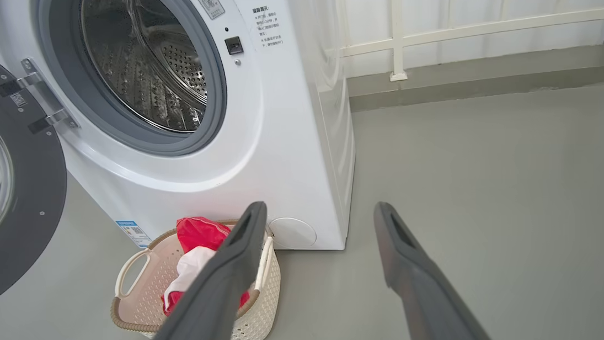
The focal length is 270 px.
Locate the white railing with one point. (455, 32)
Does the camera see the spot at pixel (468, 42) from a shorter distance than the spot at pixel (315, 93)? No.
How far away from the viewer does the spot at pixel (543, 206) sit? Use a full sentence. The spot at pixel (543, 206) appears at a camera distance of 55.7cm.
